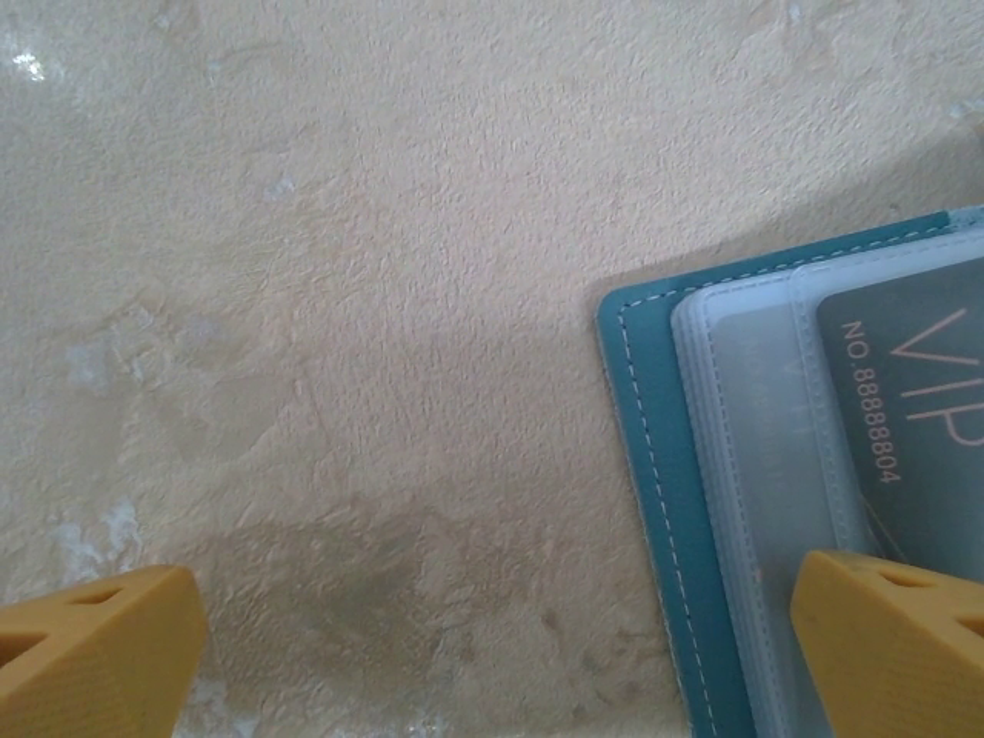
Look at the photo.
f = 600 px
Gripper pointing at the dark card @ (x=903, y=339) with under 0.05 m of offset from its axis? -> No.
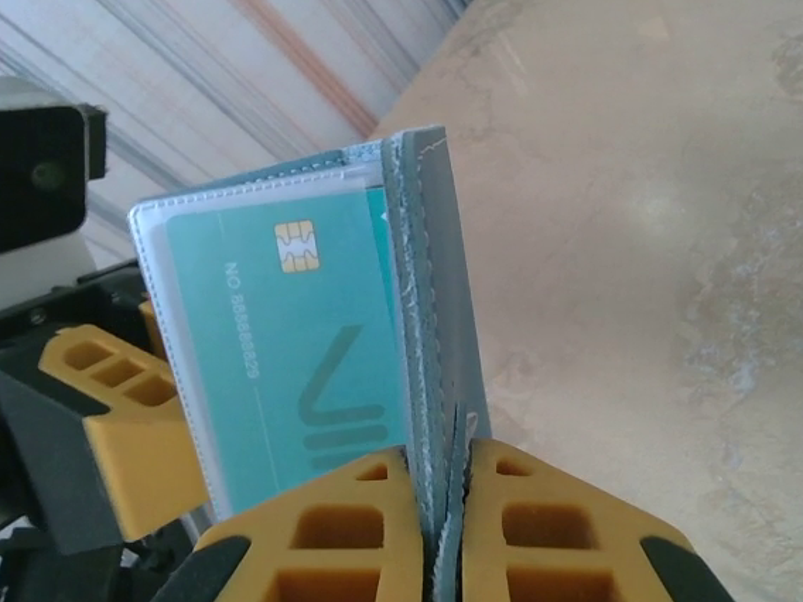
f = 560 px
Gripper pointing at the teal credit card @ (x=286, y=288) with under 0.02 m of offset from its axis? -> No.
